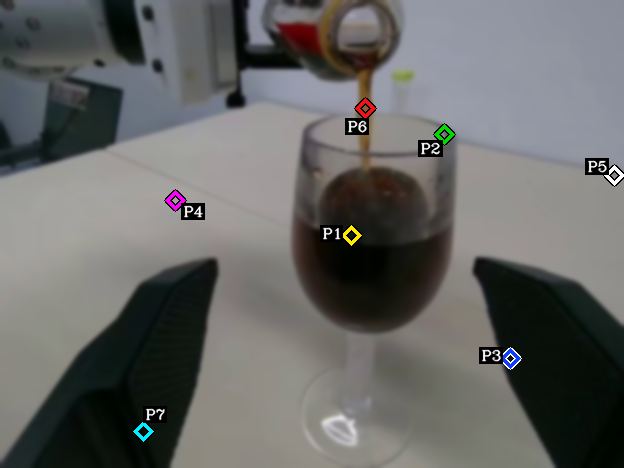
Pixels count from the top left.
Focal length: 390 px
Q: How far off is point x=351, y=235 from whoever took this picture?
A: 14.6 centimetres
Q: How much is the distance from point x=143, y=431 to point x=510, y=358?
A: 7.5 centimetres
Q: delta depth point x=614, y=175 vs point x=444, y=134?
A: 38.0 centimetres
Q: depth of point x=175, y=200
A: 49.9 centimetres
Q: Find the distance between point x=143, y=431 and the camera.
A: 6.2 centimetres
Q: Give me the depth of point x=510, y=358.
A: 8.5 centimetres
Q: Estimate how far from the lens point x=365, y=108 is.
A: 15.7 centimetres
